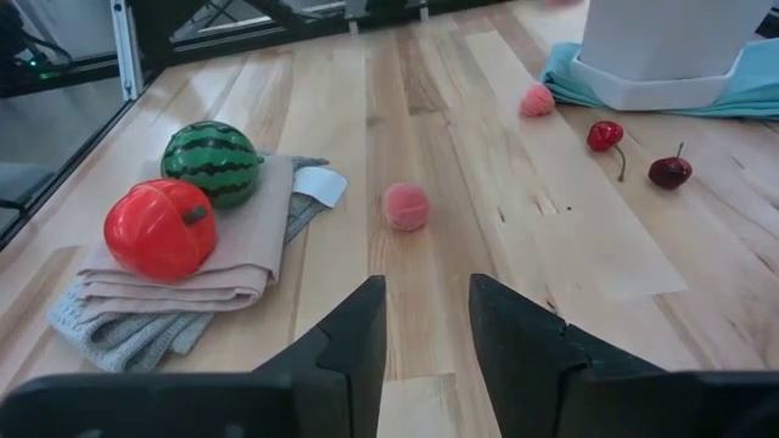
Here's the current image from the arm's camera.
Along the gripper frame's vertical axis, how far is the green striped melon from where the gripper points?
up: 0.3in
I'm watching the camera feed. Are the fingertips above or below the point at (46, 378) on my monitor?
above
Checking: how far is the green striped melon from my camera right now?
approx. 9.8in
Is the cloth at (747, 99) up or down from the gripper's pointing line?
up
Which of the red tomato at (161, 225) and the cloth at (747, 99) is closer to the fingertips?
the red tomato
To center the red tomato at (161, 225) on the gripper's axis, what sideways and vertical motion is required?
left: 5.3in / down: 0.8in
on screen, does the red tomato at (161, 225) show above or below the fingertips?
above
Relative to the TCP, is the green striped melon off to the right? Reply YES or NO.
NO
